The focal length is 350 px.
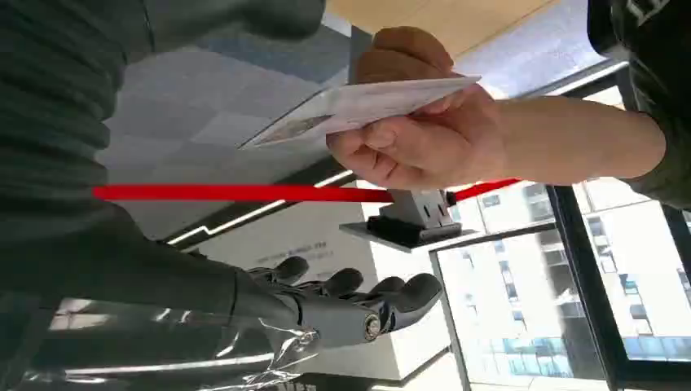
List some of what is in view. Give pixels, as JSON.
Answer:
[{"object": "pale card", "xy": [359, 107]}]

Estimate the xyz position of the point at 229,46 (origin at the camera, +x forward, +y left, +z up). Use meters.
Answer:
(1.510, 0.503, 0.652)

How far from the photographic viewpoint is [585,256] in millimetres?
2688

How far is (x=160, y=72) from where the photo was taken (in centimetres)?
158.5

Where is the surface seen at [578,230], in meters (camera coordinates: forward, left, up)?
(2.711, -1.799, -0.256)

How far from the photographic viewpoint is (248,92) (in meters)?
1.910

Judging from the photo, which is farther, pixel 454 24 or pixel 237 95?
pixel 237 95

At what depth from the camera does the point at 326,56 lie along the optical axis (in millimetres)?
1719

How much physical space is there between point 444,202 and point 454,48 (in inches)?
35.39

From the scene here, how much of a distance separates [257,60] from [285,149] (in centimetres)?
132.7

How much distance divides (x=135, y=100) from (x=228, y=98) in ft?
1.489

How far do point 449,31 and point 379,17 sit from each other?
4.70 inches

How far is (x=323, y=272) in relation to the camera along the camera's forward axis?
327.7 centimetres

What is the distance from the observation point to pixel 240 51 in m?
1.558

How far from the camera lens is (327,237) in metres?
3.250

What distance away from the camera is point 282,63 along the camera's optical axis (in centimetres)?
170.5

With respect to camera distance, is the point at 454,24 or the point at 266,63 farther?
the point at 266,63
